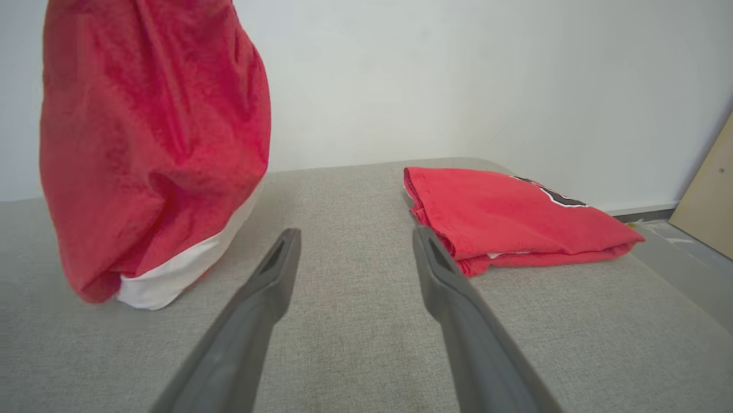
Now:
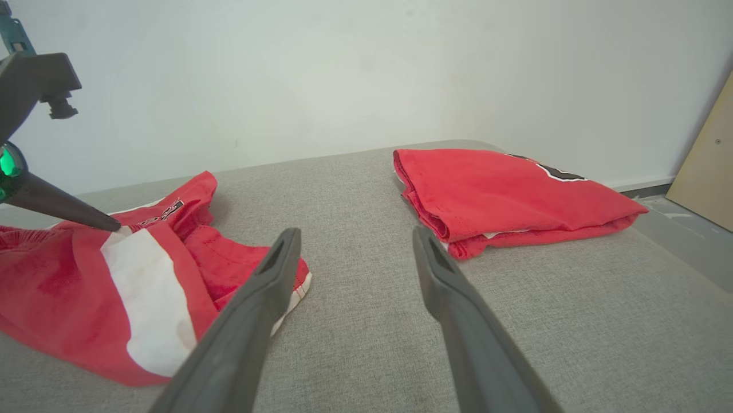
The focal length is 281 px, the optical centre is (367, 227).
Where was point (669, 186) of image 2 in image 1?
[672, 211]
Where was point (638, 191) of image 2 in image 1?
[642, 214]
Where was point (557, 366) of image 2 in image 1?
[550, 383]
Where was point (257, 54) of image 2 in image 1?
[277, 66]
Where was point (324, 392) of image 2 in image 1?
[333, 395]
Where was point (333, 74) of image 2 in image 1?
[348, 88]
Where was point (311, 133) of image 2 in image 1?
[324, 143]
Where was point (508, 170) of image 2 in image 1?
[513, 193]
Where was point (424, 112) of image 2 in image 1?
[434, 128]
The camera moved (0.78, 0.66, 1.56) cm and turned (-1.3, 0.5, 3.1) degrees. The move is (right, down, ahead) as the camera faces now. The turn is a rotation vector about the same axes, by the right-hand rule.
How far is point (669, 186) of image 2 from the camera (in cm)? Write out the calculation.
Match in image 1: (672, 211)
Lens distortion: too large to triangulate
Estimated depth ≈ 88.5 cm
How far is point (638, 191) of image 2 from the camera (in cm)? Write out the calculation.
Match in image 1: (642, 214)
Lens distortion: too large to triangulate
Estimated depth ≈ 86.7 cm
